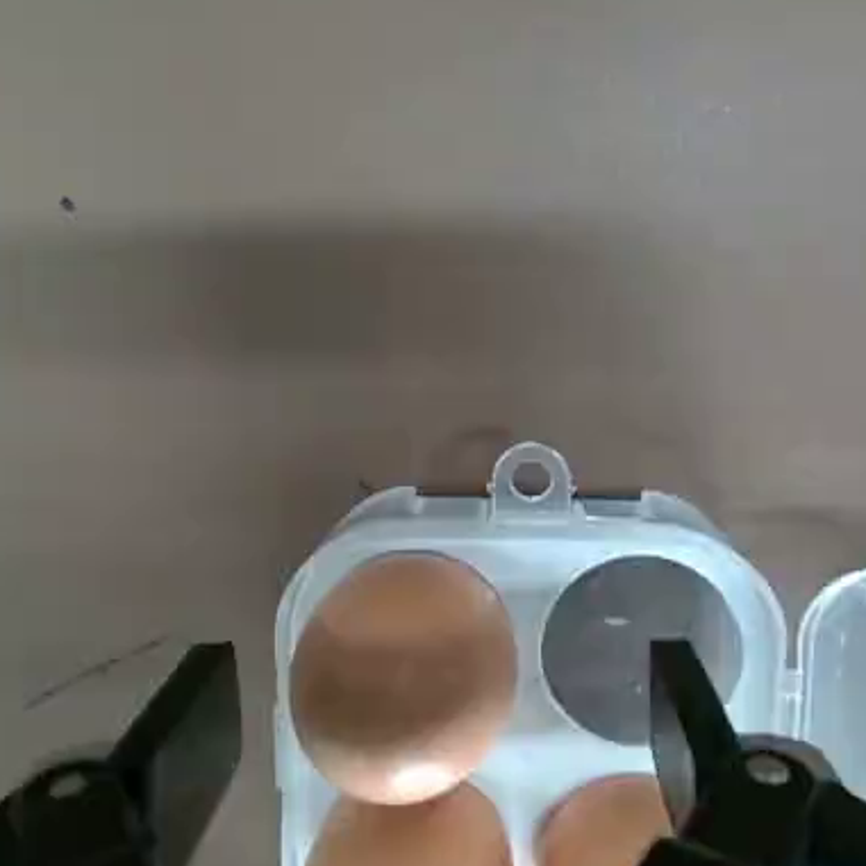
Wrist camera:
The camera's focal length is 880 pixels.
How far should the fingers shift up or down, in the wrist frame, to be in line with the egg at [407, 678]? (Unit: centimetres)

0.3cm down.

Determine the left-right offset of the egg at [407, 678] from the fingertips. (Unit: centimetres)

0.8cm left.

